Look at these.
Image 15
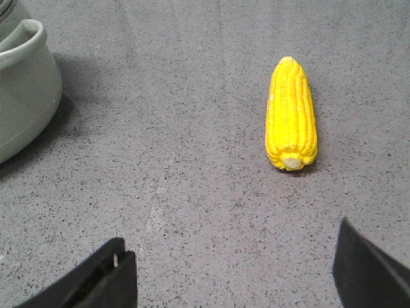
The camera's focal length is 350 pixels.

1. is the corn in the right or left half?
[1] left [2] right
2
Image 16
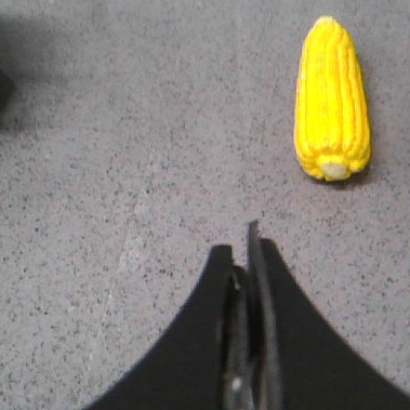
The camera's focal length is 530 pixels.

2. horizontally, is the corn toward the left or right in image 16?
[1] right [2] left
1
